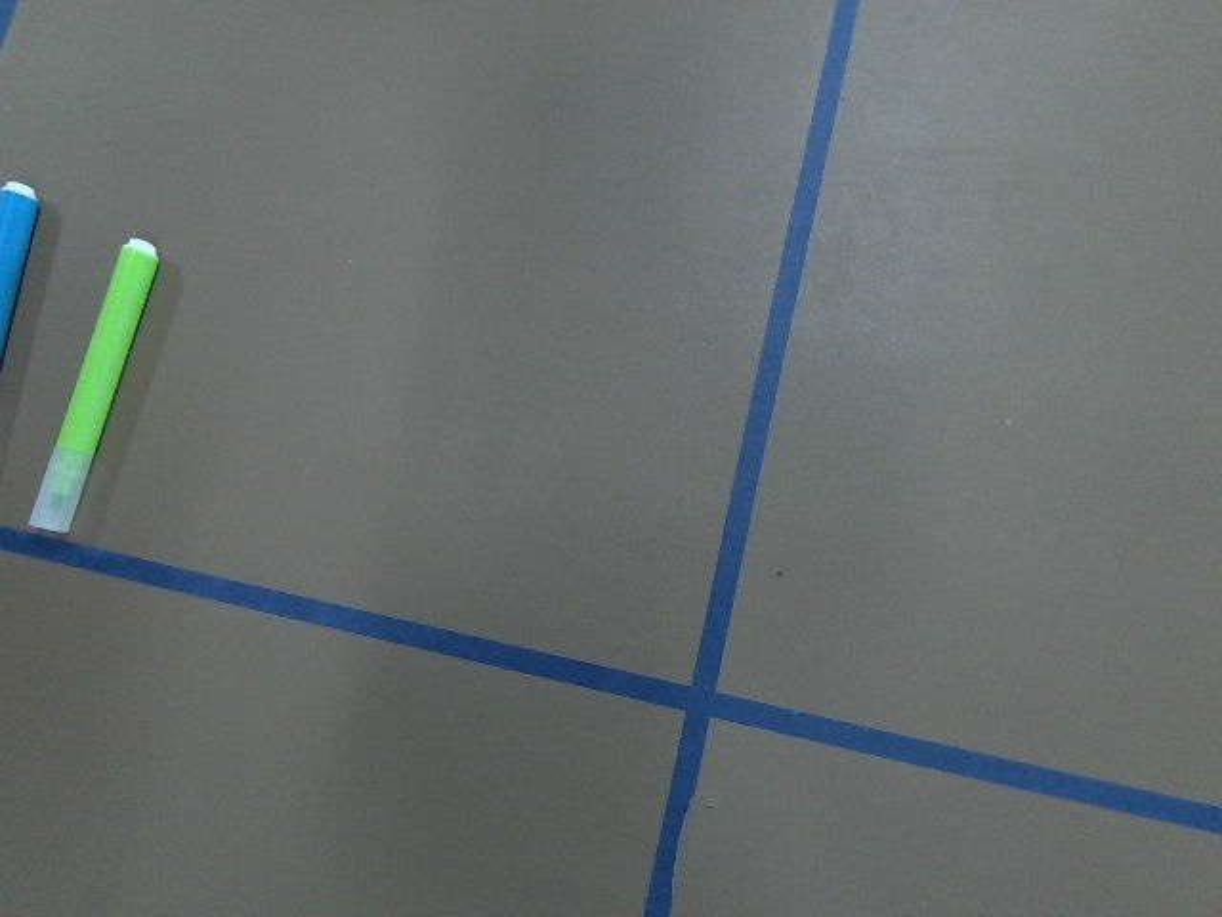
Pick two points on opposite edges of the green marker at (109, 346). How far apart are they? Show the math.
True span ≈ 13.3 cm
Edges: (47, 531), (145, 241)
Span in pixels = √((145 - 47)² + (531 - 241)²) = 306 px
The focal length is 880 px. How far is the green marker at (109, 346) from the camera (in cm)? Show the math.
Distance from the camera = focal length · true span / span in pixels = 880 · 13.3 / 306 = 38.2 cm
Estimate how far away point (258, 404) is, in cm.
38.9
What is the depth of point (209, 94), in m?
0.42
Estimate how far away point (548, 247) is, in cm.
39.4
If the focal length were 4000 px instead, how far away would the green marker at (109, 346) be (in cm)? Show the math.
Distance from the camera = focal length · true span / span in pixels = 4000 · 13.3 / 306 = 173.9 cm
